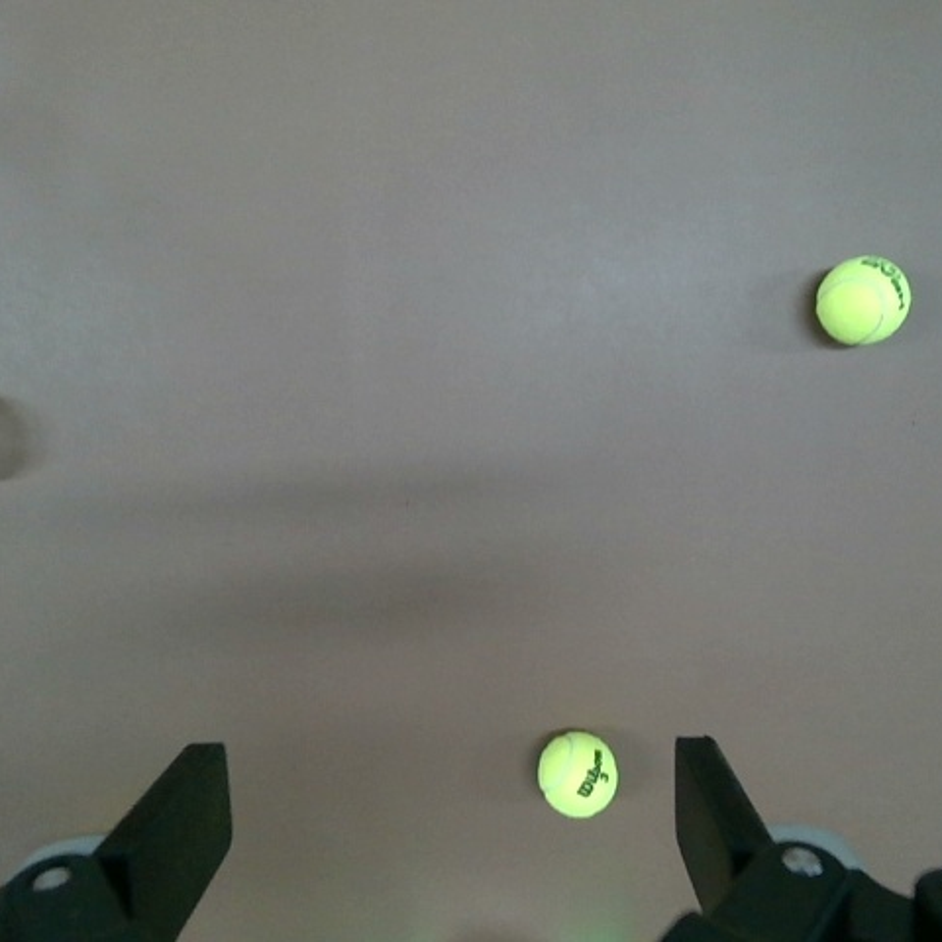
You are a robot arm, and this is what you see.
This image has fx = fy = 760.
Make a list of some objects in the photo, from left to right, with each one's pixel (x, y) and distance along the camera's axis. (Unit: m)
yellow tennis ball: [577, 776], 0.631 m
yellow tennis ball: [866, 299], 0.566 m

